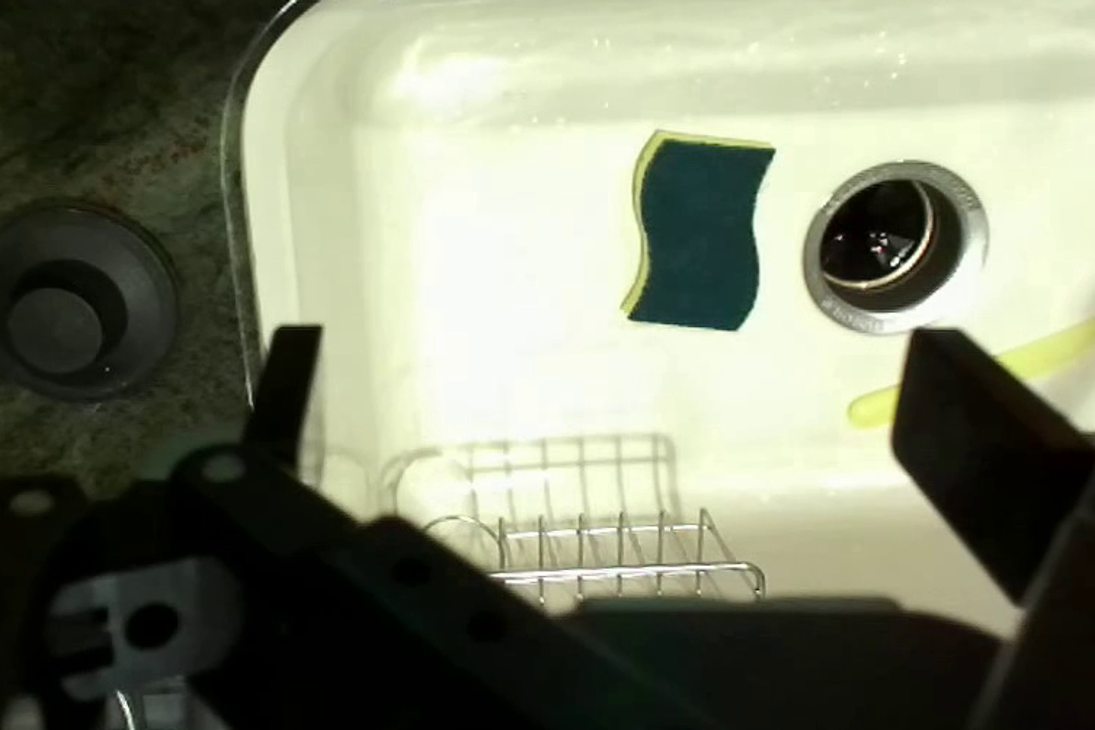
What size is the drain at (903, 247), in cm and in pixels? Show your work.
Physical size ≈ 10.6 cm
Endpoints: (806, 247), (986, 247)
Apparent size = 986 - 806 = 180 px
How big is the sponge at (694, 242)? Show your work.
Physical size ≈ 12.1 cm
Endpoints: (685, 327), (707, 137)
Apparent size = √((707 - 685)² + (327 - 137)²) = 191 px
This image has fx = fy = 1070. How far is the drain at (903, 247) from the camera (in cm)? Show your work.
Distance from the camera = focal length · physical size / apparent size = 1070 · 10.6 / 180 = 63.0 cm
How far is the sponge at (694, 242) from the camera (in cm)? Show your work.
Distance from the camera = focal length · physical size / apparent size = 1070 · 12.1 / 191 = 67.8 cm
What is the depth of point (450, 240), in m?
0.64
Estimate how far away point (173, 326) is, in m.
0.43
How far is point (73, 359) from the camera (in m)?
0.40
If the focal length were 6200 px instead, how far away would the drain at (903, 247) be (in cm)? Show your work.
Distance from the camera = focal length · physical size / apparent size = 6200 · 10.6 / 180 = 365.1 cm
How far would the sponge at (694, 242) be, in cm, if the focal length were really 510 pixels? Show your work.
Distance from the camera = focal length · physical size / apparent size = 510 · 12.1 / 191 = 32.3 cm
